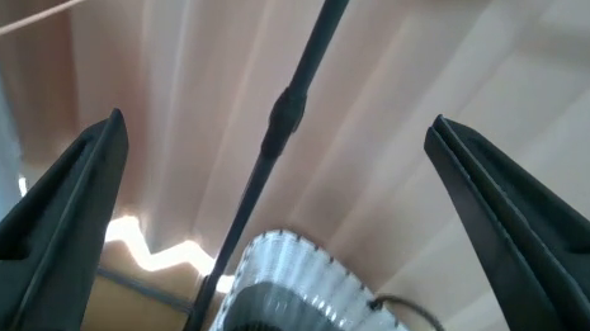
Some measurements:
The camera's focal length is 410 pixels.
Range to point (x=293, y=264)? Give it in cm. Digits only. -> 81.0
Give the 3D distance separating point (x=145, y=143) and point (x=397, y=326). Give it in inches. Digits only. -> 23.7
